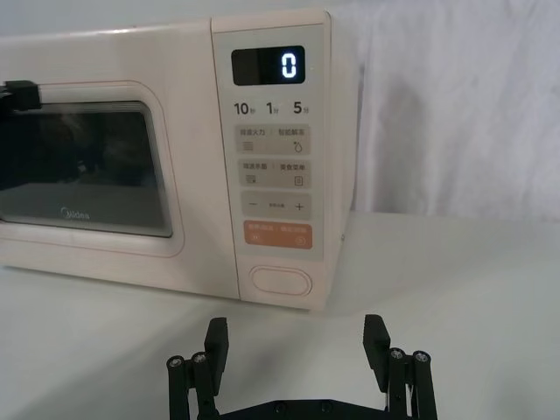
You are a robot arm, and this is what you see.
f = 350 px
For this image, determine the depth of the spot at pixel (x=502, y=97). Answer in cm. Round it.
50 cm
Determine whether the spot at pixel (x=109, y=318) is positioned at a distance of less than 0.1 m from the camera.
Nope
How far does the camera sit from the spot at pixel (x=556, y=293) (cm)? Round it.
34 cm
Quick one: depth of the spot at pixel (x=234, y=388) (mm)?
257 mm
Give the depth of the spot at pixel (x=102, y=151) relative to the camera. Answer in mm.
311 mm
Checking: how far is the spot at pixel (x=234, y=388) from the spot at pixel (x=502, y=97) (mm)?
530 mm
